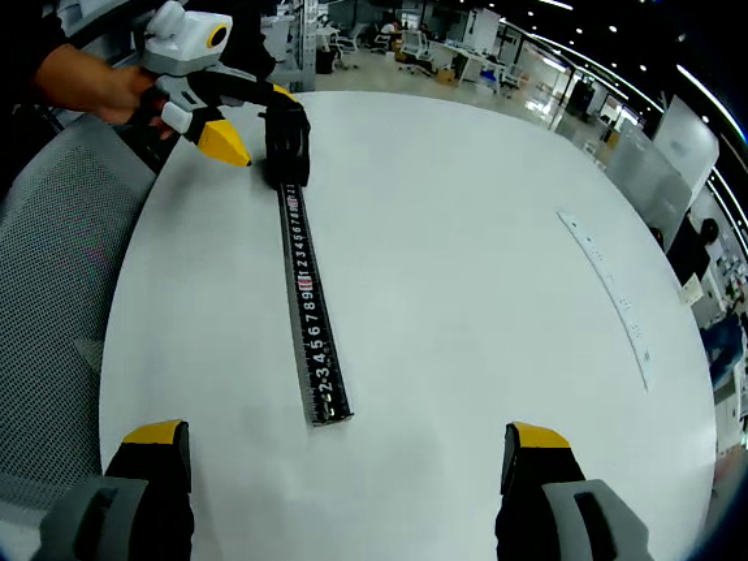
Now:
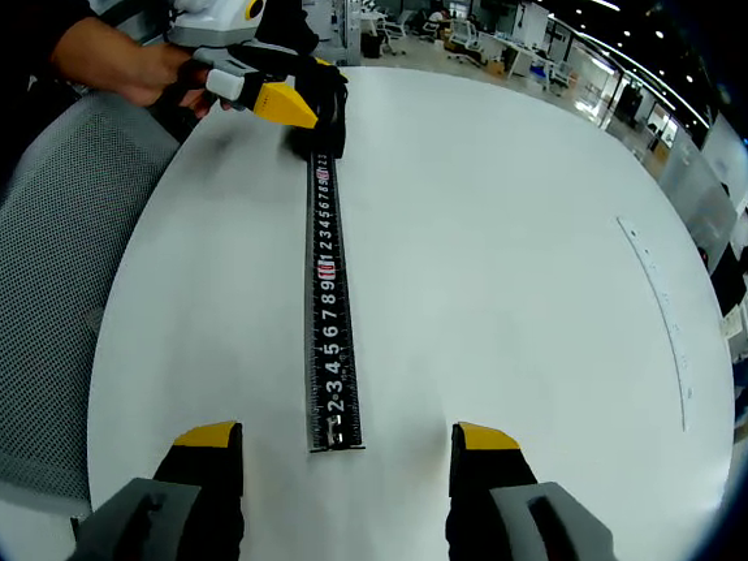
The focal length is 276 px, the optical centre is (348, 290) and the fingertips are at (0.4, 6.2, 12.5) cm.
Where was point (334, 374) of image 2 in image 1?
[322, 363]
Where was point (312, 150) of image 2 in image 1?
[281, 181]
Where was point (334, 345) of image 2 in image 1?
[319, 341]
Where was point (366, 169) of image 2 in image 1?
[330, 191]
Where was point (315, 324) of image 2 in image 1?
[302, 326]
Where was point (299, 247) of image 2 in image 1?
[279, 265]
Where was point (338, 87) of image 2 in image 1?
[303, 121]
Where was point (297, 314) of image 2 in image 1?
[283, 321]
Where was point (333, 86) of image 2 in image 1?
[299, 120]
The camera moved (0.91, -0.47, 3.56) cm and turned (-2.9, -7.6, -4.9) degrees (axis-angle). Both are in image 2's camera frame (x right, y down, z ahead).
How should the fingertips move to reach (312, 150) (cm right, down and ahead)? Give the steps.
Same point in image 1: (281, 181)
Lens distortion: too large to triangulate
Estimated depth ≈ 23.0 cm
Right of the camera ≈ -3.3 cm
Down from the camera ≈ -12.9 cm
From the fingertips = (right, down, depth) - fingertips = (-3.3, -12.9, 23.0) - (0.4, 6.2, 12.5) = (-3.7, -19.1, 10.5) cm
Would closing now pinch that exact spot? no
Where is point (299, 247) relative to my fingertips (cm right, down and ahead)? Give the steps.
Same point in image 1: (279, 265)
Lens distortion: small
Without the rotation = (279, 265) rotated by (2.9, 7.6, 4.9) degrees = (319, 247)
Disparity in x = 319 - 299 = 20 px
Pixels from centre = 319 - 348 = -29 px
Depth = (focal length * move right - pixels from centre * move ahead) / disparity = (276 * 0.91 - (-29) * 3.56) / 20 = (251.16 - (-103.24)) / 20 = 354.4 / 20 = 17.7 cm
Right of the camera = (x - centre x) * depth / focal length = (299 - 348) * 17.7 / 276 = -3.1 cm
Down from the camera = (y - centre y) * depth / focal length = (247 - 290) * 17.7 / 276 = -2.8 cm
From the fingertips = (right, down, depth) - fingertips = (-3.1, -2.8, 17.7) - (0.4, 6.2, 12.5) = (-3.5, -9.0, 5.2) cm
Would closing now pinch that exact spot? no
